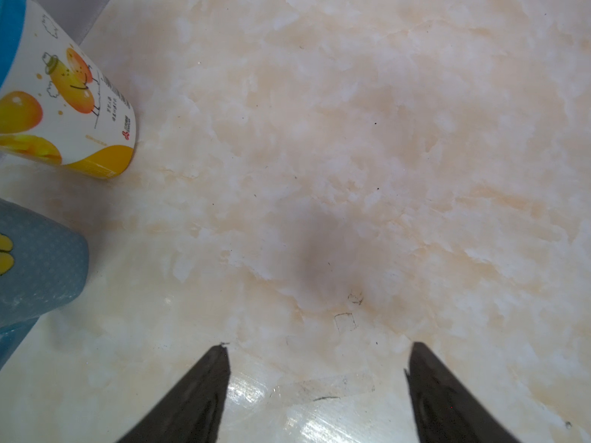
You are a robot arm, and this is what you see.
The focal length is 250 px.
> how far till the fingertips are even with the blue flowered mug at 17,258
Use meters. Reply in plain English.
Projected onto the approach axis, the distance from the fingertips to the blue flowered mug at 17,258 comes to 0.042 meters.
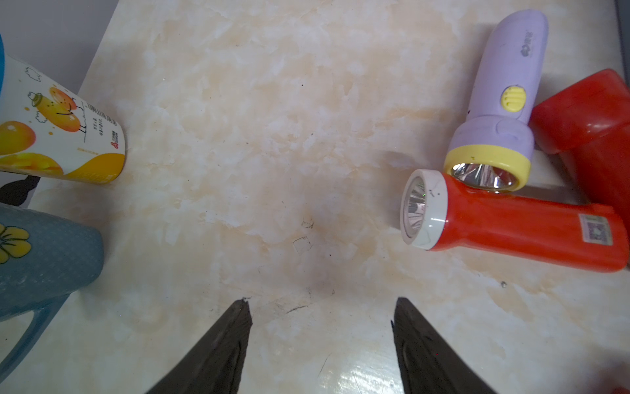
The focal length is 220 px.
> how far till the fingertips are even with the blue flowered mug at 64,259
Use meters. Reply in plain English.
Projected onto the approach axis, the distance from the fingertips to the blue flowered mug at 64,259 comes to 0.061 meters.
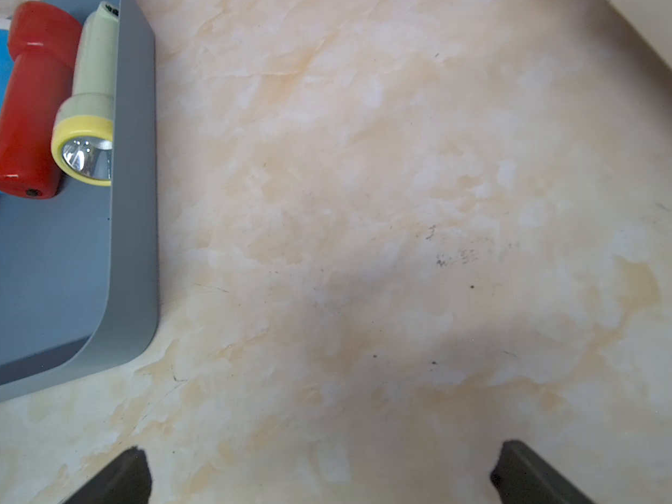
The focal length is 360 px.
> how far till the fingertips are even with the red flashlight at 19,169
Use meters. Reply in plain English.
Projected onto the approach axis, the distance from the fingertips to the red flashlight at 19,169 comes to 0.165 meters.
